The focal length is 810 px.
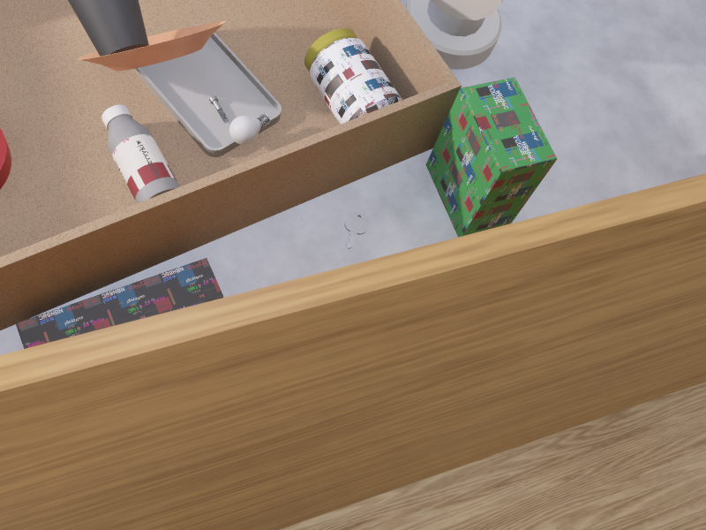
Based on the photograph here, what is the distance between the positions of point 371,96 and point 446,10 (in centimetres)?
15.8

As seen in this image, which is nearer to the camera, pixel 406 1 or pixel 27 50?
pixel 27 50

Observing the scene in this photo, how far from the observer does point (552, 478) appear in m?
1.67

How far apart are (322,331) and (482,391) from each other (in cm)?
45.9

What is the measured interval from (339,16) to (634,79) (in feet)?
1.30

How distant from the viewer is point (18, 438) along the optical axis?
1.668ft

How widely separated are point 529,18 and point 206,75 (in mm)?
442

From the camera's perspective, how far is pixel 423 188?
93.9 cm

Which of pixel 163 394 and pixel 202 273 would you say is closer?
pixel 163 394

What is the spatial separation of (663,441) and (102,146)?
1375 millimetres

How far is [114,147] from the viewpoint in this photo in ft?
2.79

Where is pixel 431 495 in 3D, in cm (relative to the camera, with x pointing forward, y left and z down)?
(161.7, -15.8, 45.9)

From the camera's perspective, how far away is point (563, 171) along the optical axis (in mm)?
982

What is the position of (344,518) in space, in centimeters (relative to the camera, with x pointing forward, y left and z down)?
(157.0, 1.6, 49.2)

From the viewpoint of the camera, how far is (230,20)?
99.4cm

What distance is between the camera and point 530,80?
103.6cm

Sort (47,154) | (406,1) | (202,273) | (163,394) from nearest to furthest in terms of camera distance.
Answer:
(163,394) < (202,273) < (47,154) < (406,1)

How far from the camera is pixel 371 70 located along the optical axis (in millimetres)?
904

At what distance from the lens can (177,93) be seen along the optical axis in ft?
3.06

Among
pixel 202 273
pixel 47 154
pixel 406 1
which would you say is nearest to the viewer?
pixel 202 273

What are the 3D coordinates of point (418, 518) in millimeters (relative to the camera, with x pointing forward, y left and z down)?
(1593, -129, 499)

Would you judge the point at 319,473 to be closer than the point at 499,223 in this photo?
No

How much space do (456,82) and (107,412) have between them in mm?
519
